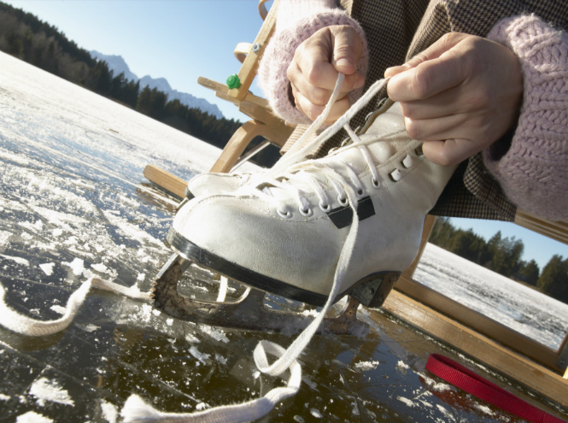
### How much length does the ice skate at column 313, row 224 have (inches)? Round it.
Around 13 in long.

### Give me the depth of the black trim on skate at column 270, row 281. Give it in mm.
About 421 mm.

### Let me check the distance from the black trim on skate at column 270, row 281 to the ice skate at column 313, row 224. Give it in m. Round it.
Close to 0.07 m.

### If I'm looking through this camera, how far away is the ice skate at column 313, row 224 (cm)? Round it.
The camera is 45 cm from the ice skate at column 313, row 224.

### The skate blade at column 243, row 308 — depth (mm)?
Depth: 465 mm.

